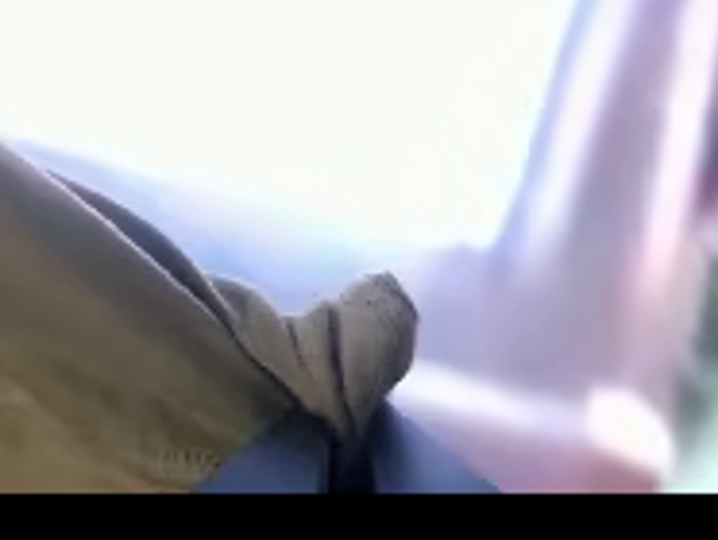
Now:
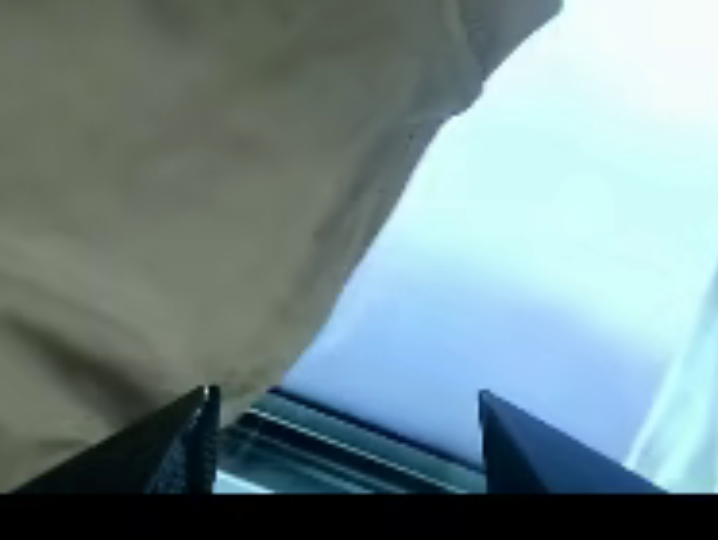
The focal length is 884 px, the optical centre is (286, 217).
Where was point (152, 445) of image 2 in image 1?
on the gripper
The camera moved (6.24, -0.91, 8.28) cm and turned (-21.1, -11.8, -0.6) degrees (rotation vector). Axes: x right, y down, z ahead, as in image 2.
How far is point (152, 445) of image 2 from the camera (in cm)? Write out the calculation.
In image 1: it moves with the camera, so can't triangulate
Depth by eye ≈ 15.6 cm
